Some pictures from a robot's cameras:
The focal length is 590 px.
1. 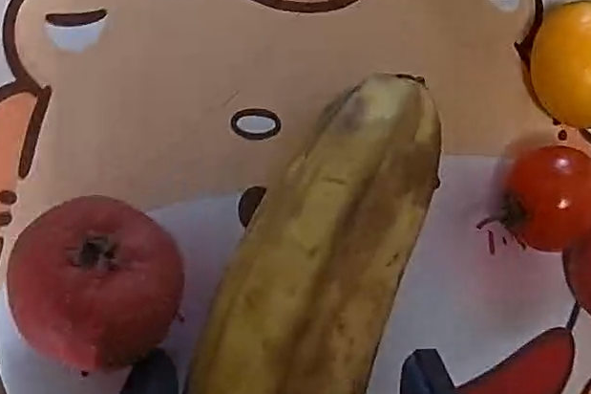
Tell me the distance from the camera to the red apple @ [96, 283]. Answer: About 3.9 in.
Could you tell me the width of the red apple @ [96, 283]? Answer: About 1.3 in.
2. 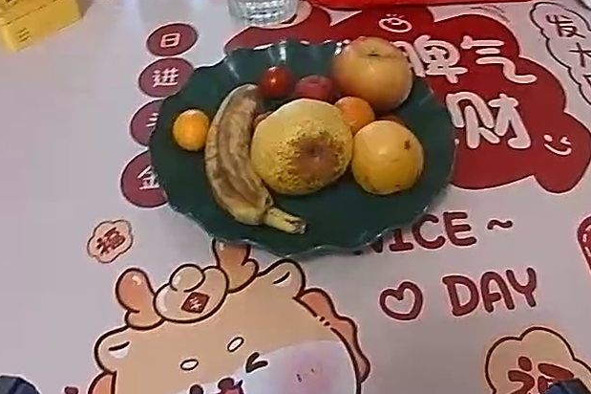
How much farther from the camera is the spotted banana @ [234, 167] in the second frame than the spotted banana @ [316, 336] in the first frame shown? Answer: 12.4 in.
